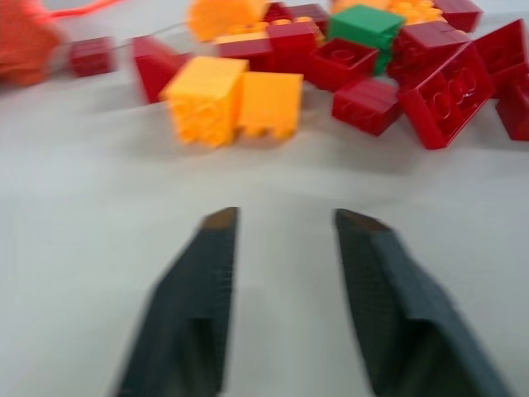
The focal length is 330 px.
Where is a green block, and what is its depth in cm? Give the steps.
Position in the image: (364, 27)
Edge pixels: (328, 24), (391, 46)
Span in pixels = √((391 − 328)² + (46 − 24)²) = 67 px
Real span ≈ 4.3 cm
Distance from the camera = focal length × real span / span in pixels = 330 × 4.3 / 67 = 21.2 cm
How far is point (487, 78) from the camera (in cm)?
17.5
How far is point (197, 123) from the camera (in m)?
0.18
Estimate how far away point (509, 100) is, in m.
0.18
